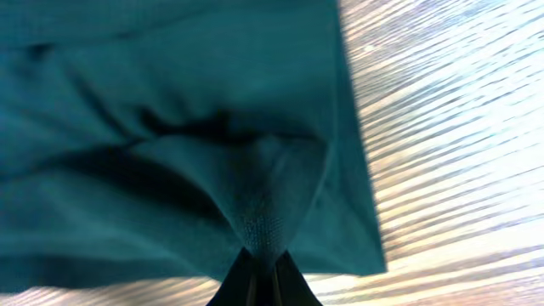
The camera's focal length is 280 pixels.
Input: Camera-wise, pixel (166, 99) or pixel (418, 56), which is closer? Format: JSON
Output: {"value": "pixel (418, 56)"}
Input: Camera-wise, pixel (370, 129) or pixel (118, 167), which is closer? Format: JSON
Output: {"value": "pixel (370, 129)"}
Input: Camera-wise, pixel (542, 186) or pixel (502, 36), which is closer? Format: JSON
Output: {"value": "pixel (502, 36)"}
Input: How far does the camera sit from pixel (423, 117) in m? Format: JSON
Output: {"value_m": 0.144}
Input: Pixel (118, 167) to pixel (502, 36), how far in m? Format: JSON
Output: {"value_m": 0.231}
